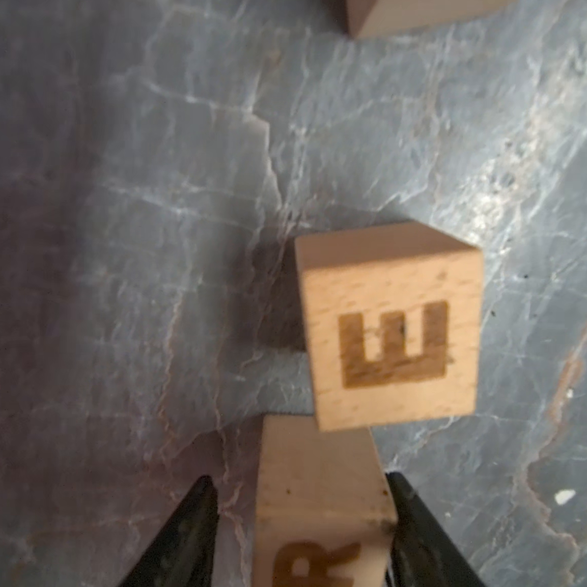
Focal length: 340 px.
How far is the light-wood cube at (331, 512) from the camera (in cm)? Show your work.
True span ≈ 3.0 cm
Edge pixels: (256, 509), (396, 516)
Apparent span = √((396 − 256)² + (516 − 509)²) = 140 px
Distance from the camera = focal length × true span ÷ apparent span = 340 × 3.0 ÷ 140 = 7.3 cm
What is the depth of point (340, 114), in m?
0.074
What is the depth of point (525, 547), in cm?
12.1
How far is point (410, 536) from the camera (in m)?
0.071
